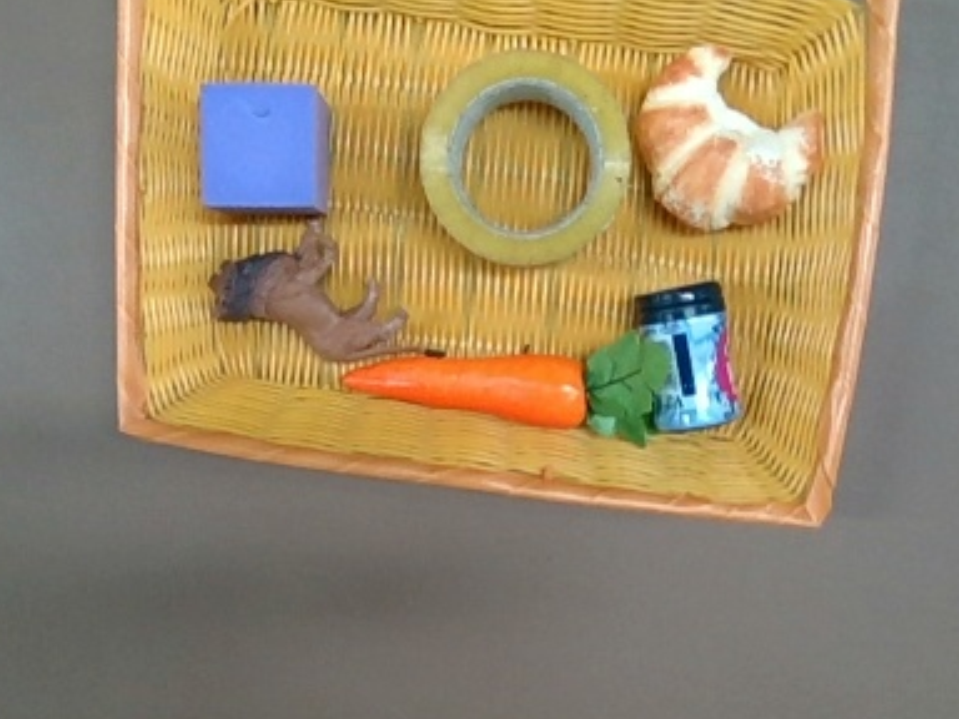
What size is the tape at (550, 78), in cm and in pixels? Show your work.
Actual span ≈ 10.9 cm
Edge pixels: (510, 52), (540, 262)
Apparent span = √((540 - 510)² + (262 - 52)²) = 212 px
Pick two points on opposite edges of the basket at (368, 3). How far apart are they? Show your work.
Actual span ≈ 39.3 cm
Edge pixels: (119, 165), (874, 247)
Apparent span = √((874 - 119)² + (247 - 165)²) = 759 px
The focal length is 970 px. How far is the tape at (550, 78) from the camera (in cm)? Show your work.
Depth = focal length · actual span / apparent span = 970 · 10.9 / 212 = 49.9 cm
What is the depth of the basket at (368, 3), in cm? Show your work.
Depth = focal length · actual span / apparent span = 970 · 39.3 / 759 = 50.2 cm
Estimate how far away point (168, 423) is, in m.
0.530
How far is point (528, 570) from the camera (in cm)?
59.2
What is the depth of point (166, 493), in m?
0.593
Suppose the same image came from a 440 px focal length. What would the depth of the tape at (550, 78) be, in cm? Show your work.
Depth = focal length · actual span / apparent span = 440 · 10.9 / 212 = 22.6 cm
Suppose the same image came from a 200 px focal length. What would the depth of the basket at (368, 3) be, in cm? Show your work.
Depth = focal length · actual span / apparent span = 200 · 39.3 / 759 = 10.4 cm
